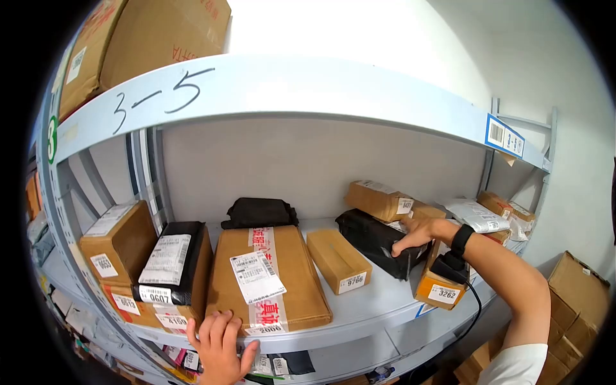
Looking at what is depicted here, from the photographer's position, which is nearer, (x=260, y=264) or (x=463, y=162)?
(x=260, y=264)

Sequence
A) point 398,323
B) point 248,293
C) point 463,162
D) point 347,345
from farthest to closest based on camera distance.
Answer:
point 463,162 > point 347,345 > point 398,323 > point 248,293

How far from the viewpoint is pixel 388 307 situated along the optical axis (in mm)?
319

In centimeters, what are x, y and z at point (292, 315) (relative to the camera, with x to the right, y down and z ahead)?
(-5.4, 17.4, 26.1)

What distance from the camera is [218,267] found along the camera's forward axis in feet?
1.105

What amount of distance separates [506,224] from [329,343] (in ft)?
1.930

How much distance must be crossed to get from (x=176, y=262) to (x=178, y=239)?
0.207 ft

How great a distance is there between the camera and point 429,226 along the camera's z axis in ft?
1.063

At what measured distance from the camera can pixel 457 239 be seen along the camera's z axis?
0.258 metres

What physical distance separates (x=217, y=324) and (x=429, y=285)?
358 millimetres

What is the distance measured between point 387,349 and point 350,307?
0.405 metres

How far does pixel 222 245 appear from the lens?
1.312 ft

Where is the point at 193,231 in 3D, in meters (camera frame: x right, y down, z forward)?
(-0.256, 0.058, 0.309)

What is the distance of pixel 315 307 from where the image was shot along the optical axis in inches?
10.98

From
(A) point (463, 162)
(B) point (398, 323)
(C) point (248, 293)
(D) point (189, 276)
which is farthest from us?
(A) point (463, 162)

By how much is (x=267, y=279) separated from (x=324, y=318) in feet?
0.428

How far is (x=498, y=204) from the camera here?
0.514m

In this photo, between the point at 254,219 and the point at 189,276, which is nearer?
the point at 189,276

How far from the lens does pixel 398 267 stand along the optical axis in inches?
15.42

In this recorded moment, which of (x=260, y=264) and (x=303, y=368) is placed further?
(x=303, y=368)

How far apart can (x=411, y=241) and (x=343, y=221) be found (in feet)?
0.651

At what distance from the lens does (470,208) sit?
0.487 metres

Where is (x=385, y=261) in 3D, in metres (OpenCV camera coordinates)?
(0.127, 0.135, 0.415)
